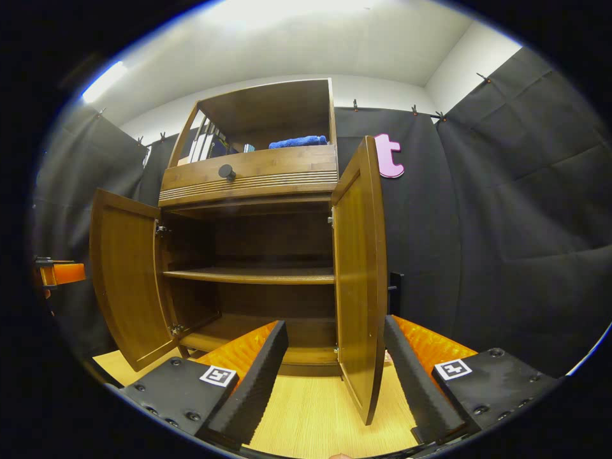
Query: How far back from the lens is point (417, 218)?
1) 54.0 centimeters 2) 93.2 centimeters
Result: 2) 93.2 centimeters
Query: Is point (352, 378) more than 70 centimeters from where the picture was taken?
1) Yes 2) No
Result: 2) No
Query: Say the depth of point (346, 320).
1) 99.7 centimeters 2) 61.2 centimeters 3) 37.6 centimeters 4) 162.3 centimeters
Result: 3) 37.6 centimeters
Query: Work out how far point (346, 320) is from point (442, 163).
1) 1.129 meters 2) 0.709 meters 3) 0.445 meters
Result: 1) 1.129 meters
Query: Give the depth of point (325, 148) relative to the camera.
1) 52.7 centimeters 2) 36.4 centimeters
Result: 1) 52.7 centimeters
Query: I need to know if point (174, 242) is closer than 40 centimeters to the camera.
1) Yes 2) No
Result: 2) No
